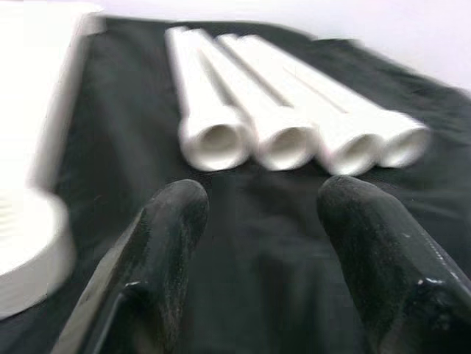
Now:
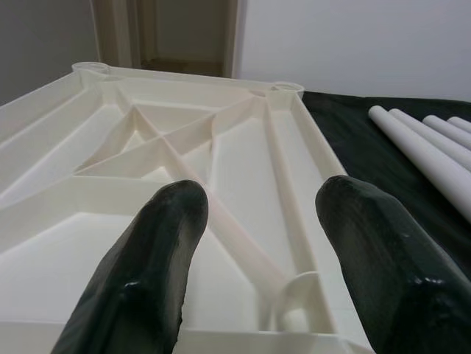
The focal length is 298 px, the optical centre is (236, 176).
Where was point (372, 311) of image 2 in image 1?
on the gripper
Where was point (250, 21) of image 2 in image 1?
out of view
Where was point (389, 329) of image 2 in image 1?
on the gripper
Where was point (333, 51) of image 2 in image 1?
out of view
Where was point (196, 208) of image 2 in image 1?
on the gripper
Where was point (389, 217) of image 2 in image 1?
on the gripper
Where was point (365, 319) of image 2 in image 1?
on the gripper
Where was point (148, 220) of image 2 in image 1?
on the gripper
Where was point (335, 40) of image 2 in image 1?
out of view
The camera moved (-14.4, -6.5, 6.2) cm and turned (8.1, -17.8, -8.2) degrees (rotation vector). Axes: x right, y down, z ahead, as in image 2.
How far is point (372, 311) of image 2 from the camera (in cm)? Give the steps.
Match in image 1: it moves with the camera, so can't triangulate
Estimated depth ≈ 6.6 cm
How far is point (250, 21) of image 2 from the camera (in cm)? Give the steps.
Match in image 1: out of view, so can't triangulate
Estimated depth ≈ 48.8 cm
